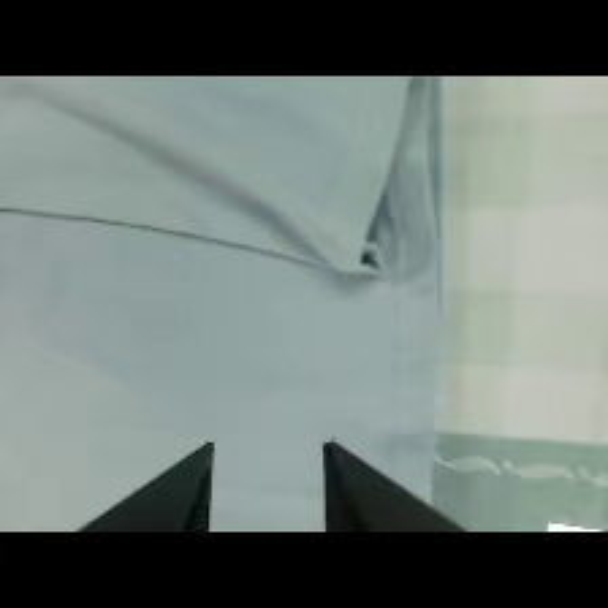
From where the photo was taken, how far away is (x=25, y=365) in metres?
0.425

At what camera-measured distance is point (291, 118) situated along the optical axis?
29.9 centimetres

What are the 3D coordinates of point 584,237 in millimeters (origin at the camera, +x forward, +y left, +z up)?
(270, -138, 44)

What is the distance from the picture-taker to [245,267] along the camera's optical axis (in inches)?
13.24

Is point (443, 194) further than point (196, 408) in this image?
No

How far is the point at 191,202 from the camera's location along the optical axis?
1.095 ft

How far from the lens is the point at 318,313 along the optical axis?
33.0cm

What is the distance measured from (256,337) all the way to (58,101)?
0.169m

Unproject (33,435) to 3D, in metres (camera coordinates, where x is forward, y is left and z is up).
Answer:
(0.448, 0.165, -0.070)

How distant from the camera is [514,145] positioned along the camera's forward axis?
26.7 cm

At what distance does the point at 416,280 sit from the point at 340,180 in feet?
0.201

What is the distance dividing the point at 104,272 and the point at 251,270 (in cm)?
9.6

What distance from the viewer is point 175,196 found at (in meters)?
0.337

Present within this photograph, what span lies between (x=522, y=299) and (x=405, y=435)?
0.095m

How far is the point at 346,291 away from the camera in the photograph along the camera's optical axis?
320mm

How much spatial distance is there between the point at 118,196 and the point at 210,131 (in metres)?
0.069

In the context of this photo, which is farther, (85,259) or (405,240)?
(85,259)

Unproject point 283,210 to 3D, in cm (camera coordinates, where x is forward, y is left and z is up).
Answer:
(31.6, -1.0, 6.5)

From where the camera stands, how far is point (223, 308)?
0.351 meters

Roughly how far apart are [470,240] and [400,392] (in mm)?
88

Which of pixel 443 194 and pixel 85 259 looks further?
pixel 85 259
